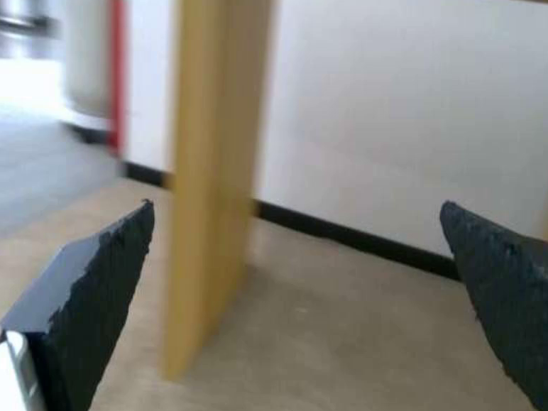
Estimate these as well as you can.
(1) Please report the distance between the lens and pixel <122, 198>.
Solution: About 113.6 centimetres.
(2) Tell me: pixel <274, 125> or pixel <143, 336>, which is nearer the camera?
Solution: Looks like pixel <143, 336>.
(3) Taking 76 centimetres as the threshold, is pixel <380, 114> beyond it from the camera? Reply YES or NO.
Solution: YES
(4) I want to know how far pixel <308, 248> is from pixel <513, 134>.
Solution: Around 61.3 centimetres, point to point.
(5) Distance of pixel <513, 134> from camera < 60 centimetres? Reply YES or NO.
Solution: NO
(6) Depth reading at pixel <308, 248>?
Solution: Pixel <308, 248> sits about 105.0 centimetres away.
(7) Depth estimate for pixel <350, 267>, please.
Solution: The depth is 99.3 centimetres.
(8) what is distance between pixel <380, 114> and pixel <122, 198>
Solution: About 84.8 centimetres.
